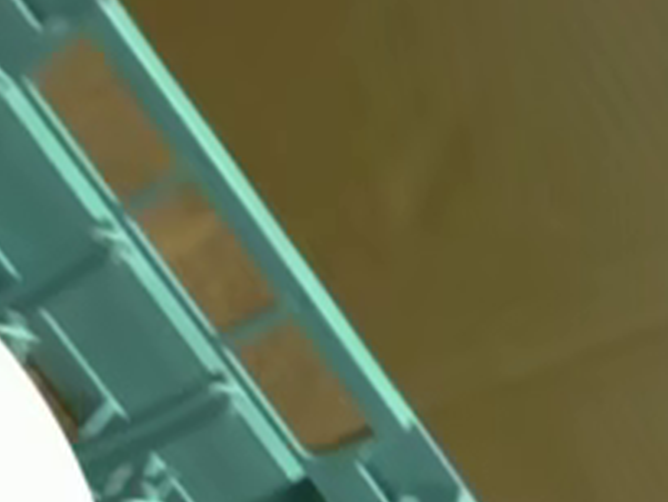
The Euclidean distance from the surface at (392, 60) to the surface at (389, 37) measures 0.010 metres.
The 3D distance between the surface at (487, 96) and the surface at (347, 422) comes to 0.177 metres.
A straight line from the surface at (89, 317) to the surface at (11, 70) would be 0.081 metres long.
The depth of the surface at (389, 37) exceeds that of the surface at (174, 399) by 0.125 metres.
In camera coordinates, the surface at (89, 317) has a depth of 0.335 metres.
